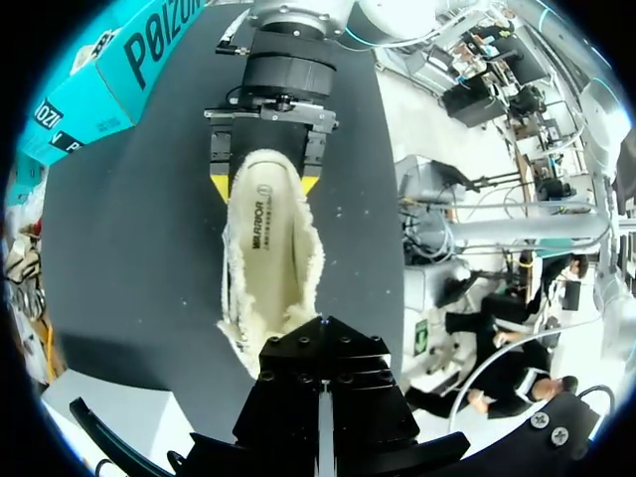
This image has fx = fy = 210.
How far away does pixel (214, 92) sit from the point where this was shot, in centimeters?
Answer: 21.2 cm
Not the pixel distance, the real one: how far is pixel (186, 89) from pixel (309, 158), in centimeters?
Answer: 23.0 cm
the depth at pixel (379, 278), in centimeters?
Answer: 30.7 cm
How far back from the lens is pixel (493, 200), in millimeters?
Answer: 1661 mm
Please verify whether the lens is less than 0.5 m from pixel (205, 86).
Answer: yes
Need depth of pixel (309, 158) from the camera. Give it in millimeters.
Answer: 214 mm
